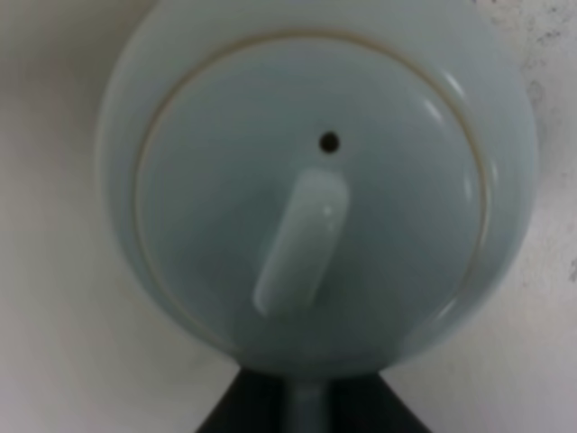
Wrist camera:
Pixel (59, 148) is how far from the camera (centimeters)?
Pixel (59, 148) sits about 15.4 cm away.

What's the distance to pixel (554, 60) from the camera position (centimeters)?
Its depth is about 13.0 cm.

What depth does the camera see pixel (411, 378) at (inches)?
Around 6.3 in.

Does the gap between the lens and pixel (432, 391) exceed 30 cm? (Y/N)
N

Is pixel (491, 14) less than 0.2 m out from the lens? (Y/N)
Y

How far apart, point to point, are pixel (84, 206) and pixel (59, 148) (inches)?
About 0.7 in.

